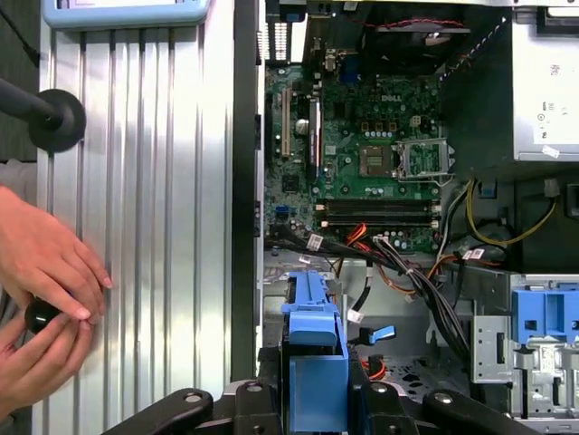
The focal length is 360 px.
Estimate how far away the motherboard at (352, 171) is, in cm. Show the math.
Real span ~ 20.2 cm
Edge pixels: (348, 233), (360, 79)
Span in the image = sqrt((360 - 348)**2 + (233 - 79)**2) = 154 px
Depth = focal length * real span / span in the image = 360 * 20.2 / 154 = 47.2 cm
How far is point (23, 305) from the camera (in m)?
0.423
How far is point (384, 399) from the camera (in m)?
0.104
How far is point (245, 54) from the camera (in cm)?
30.7
